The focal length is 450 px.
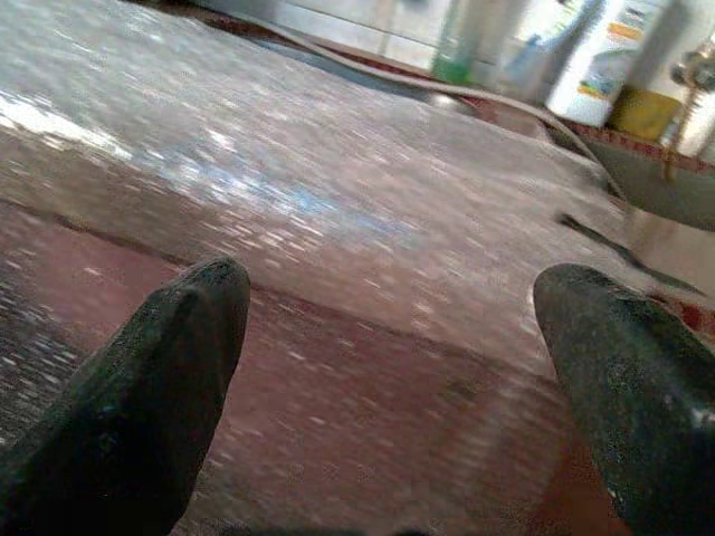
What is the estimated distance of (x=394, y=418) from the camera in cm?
29.5

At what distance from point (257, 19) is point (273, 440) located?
64.0 cm

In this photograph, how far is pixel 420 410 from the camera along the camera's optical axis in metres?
0.290

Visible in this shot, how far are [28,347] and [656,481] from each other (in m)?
0.398

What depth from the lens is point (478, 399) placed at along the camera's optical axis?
27.8 cm

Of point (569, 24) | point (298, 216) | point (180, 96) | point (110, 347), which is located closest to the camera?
point (110, 347)

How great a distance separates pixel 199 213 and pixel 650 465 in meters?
0.237

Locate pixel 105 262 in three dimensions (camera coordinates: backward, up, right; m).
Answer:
(-0.288, -0.002, -0.160)

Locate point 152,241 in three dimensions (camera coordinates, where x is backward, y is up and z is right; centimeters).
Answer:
(-27.2, 1.1, -12.2)

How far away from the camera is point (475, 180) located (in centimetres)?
27.8

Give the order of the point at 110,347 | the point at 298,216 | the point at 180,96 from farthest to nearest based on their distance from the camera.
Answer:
the point at 180,96, the point at 298,216, the point at 110,347

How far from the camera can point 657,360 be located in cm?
6.5

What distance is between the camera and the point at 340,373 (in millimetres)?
285

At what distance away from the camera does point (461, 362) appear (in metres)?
0.268

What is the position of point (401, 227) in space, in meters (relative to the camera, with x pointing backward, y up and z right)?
(-0.238, 0.017, 0.025)

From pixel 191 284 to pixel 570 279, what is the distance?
0.075 m

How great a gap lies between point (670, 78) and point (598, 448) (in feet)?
2.631

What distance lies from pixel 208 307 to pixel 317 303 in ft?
0.623

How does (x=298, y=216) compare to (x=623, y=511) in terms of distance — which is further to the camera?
(x=298, y=216)

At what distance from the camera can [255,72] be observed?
329 mm

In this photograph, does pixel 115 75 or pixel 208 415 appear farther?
pixel 115 75

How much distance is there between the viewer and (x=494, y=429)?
0.288 metres

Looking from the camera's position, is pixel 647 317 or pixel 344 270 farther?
pixel 344 270
